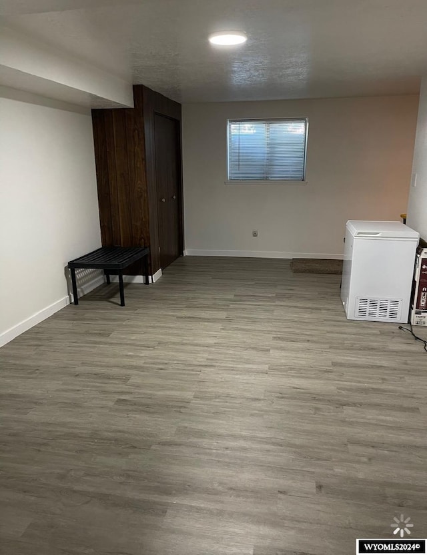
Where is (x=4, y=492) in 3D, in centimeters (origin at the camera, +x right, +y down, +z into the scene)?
(-93, 96, 190)

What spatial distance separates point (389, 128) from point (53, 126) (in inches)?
165

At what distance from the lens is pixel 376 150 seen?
5.75 m

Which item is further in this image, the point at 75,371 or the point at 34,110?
the point at 34,110

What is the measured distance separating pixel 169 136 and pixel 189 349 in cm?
350

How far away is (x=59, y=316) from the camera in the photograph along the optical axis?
13.3 ft

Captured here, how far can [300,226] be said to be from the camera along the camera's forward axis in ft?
20.4

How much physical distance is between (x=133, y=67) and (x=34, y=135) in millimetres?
1039

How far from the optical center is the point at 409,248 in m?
3.65

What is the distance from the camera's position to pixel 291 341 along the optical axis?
11.3 feet

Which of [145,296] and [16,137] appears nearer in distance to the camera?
[16,137]

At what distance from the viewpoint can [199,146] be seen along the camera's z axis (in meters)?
6.23

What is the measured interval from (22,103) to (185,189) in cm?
311

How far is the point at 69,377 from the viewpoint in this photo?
114 inches

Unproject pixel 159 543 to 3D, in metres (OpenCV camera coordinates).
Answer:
(-0.21, 1.02, 1.64)

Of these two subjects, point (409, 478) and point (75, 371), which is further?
point (75, 371)

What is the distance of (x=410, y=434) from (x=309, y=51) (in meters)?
2.72

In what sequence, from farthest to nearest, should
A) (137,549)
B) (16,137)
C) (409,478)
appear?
(16,137), (409,478), (137,549)

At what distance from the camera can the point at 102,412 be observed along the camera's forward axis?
98.4 inches

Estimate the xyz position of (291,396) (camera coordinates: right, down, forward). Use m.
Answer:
(0.49, 0.74, 2.65)

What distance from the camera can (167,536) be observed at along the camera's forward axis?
65.9 inches

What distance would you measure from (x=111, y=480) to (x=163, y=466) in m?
0.24

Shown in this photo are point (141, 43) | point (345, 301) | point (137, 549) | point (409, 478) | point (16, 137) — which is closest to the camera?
point (137, 549)
